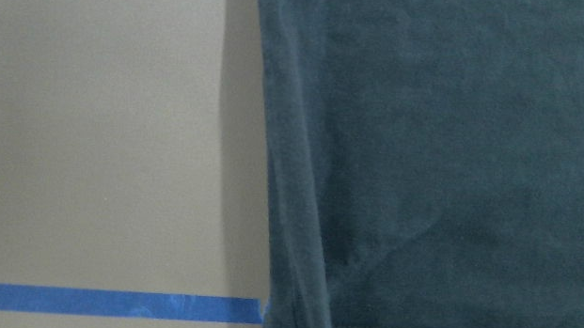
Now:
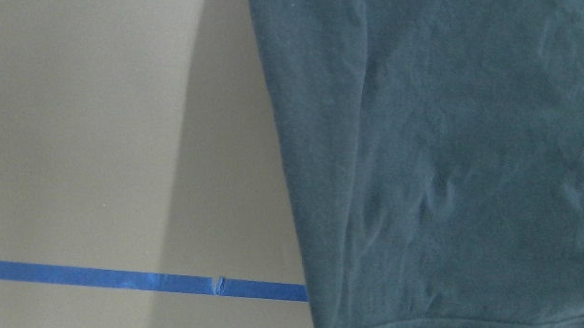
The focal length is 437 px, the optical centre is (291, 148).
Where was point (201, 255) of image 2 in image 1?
[243, 266]
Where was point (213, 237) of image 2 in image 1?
[257, 241]
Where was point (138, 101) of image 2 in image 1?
[152, 57]
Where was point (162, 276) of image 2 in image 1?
[188, 299]
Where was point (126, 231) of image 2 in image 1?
[137, 235]
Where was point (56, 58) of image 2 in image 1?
[43, 4]
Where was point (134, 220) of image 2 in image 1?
[147, 219]
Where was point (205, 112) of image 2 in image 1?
[241, 70]
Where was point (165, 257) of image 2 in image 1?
[193, 270]
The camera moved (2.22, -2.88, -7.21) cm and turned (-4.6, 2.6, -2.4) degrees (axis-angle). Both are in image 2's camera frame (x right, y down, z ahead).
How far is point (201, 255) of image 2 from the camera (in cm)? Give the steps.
Match in image 1: (243, 266)
Lens distortion: small
With the camera's turn undone = (243, 266) rotated by (4.6, -2.6, 2.4) degrees = (220, 227)
Shift in y = 227 - 255 = -28 px
Pixels from centre = 227 - 148 = 79 px
Depth = (focal length * move down - pixels from centre * move ahead) / shift = (437 * (-2.88) - 79 * (-7.21)) / (-28) = (-1258.56 - (-569.59)) / (-28) = -688.97 / (-28) = 24.6 cm
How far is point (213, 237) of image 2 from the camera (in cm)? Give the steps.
Match in image 1: (257, 241)
Lens distortion: small
With the camera's turn undone = (257, 241) rotated by (4.6, -2.6, 2.4) degrees = (234, 203)
Shift in y = 203 - 237 = -34 px
Pixels from centre = 203 - 148 = 55 px
Depth = (focal length * move down - pixels from centre * move ahead) / shift = (437 * (-2.88) - 55 * (-7.21)) / (-34) = (-1258.56 - (-396.55)) / (-34) = -862.01 / (-34) = 25.4 cm
